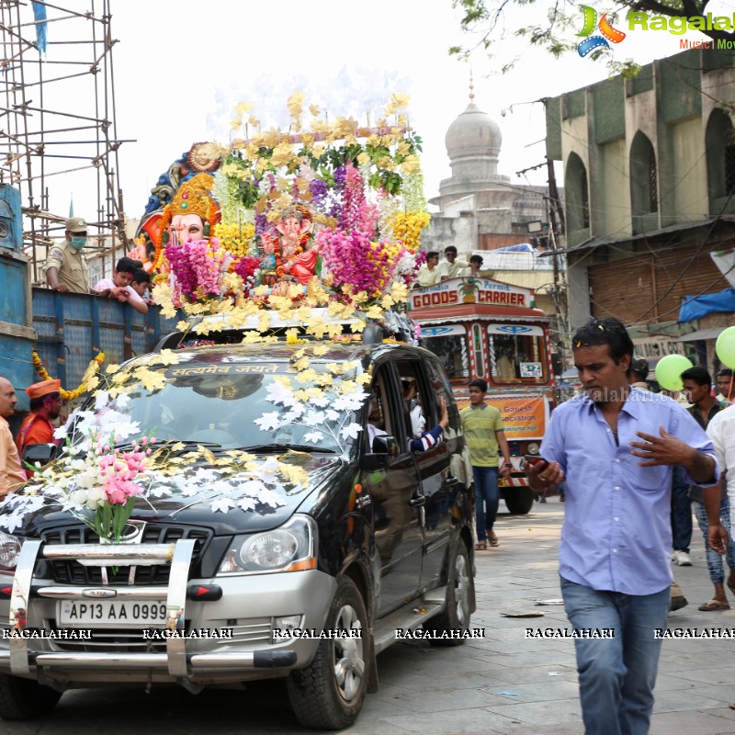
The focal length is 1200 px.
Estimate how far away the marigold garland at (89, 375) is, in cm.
736.3
